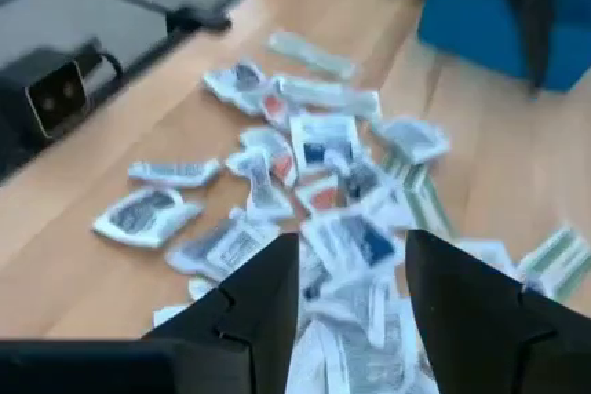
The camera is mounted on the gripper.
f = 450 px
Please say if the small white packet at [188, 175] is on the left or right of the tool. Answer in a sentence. Relative to the gripper, the small white packet at [188, 175] is on the left.
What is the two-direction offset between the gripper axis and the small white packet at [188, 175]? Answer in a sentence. Aligning the claw with the small white packet at [188, 175] in the end effector's frame takes 9.0cm to the left and 4.9cm down.
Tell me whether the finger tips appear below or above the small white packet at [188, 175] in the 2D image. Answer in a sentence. The finger tips appear below the small white packet at [188, 175] in the 2D image.
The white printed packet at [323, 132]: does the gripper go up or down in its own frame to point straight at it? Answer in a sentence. In gripper coordinates, pointing straight at the white printed packet at [323, 132] requires the gripper to move down.
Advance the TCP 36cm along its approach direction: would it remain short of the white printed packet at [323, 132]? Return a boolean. False
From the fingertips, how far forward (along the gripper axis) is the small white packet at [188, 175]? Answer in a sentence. The approach-axis offset between the TCP and the small white packet at [188, 175] is 17.7cm.
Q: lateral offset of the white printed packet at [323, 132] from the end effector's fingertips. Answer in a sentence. The horizontal offset in the image from the tool tip to the white printed packet at [323, 132] is 0.1cm to the left.
